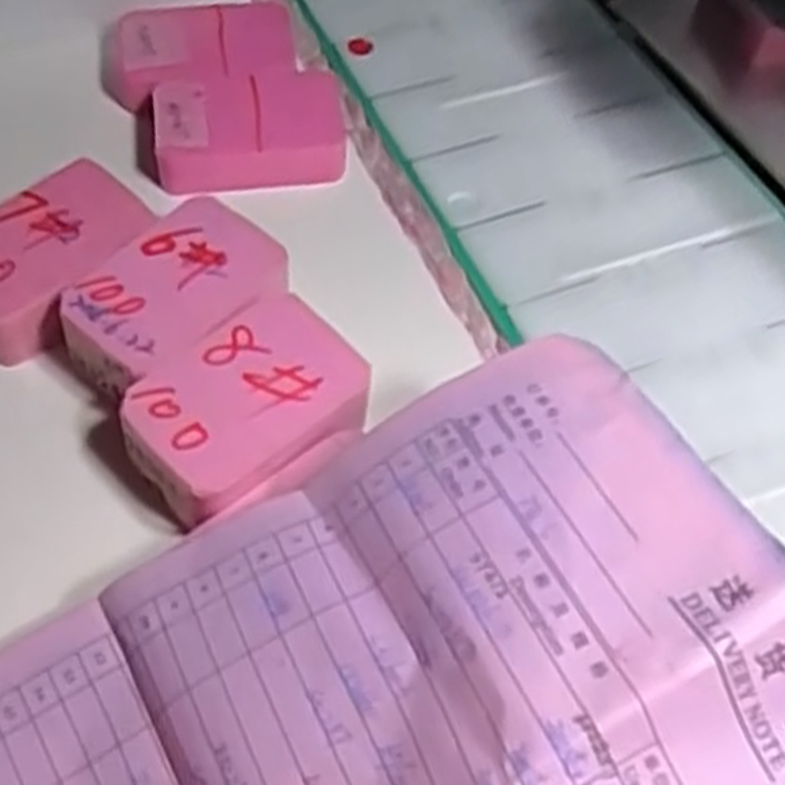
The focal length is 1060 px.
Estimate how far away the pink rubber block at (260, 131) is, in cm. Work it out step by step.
Endpoints: (151, 140), (344, 124)
True size ≈ 7.5 cm
Size in pixels = √((344 − 151)² + (140 − 124)²) = 194 px
Distance from the camera = focal length × true size ÷ size in pixels = 1060 × 7.5 ÷ 194 = 41.0 cm
